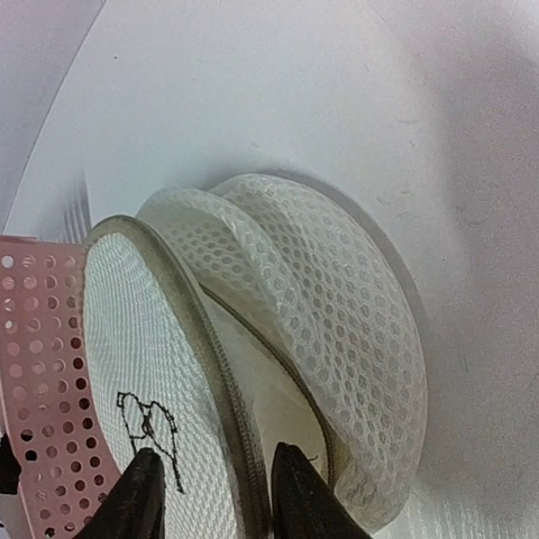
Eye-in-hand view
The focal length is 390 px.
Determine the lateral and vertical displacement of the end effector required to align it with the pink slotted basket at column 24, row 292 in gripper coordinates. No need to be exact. Left: 13 centimetres, then down: 3 centimetres.
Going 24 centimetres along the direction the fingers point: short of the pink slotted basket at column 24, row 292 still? No.
